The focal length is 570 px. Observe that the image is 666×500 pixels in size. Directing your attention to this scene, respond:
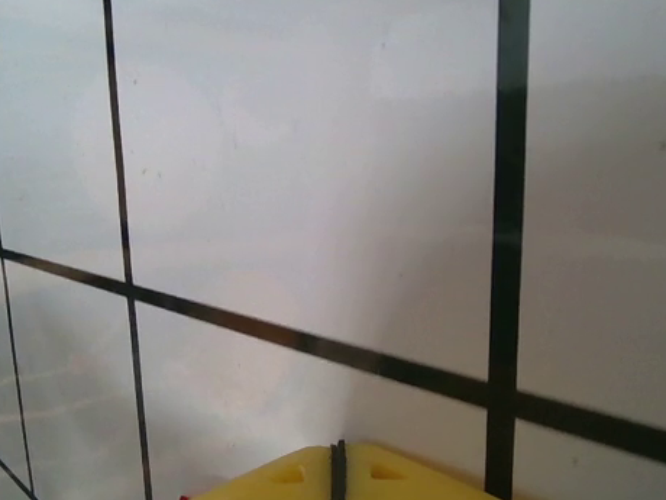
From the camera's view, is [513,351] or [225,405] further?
[225,405]

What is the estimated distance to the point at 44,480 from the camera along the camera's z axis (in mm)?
211

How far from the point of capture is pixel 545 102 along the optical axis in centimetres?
6.5

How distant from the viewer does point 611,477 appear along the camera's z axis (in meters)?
0.065

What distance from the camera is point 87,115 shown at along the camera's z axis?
0.145 metres

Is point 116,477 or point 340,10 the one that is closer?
point 340,10

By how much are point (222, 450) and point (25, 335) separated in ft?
0.393

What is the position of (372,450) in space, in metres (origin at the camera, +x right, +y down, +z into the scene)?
(0.006, 0.030, 0.085)

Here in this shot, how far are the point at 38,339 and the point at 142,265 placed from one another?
85mm

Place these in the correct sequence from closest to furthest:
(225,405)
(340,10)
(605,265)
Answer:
(605,265) < (340,10) < (225,405)

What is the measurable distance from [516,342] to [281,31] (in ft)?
0.197

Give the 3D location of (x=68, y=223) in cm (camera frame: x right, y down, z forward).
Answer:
(-7.5, -0.7, 16.2)

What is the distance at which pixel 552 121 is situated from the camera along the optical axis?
65 millimetres

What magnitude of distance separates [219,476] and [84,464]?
0.080 metres

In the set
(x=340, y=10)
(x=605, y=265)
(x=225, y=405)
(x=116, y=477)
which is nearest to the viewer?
(x=605, y=265)

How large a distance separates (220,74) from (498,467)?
0.262 feet

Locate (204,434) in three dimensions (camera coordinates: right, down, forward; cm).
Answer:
(-2.9, 4.1, 12.6)

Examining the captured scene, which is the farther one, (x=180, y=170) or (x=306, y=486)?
(x=180, y=170)

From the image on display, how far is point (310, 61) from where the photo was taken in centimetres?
8.9

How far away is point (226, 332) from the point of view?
0.375 ft

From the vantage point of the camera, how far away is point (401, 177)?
0.080 metres

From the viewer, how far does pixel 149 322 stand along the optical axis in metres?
0.136

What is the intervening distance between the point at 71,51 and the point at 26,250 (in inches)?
2.98
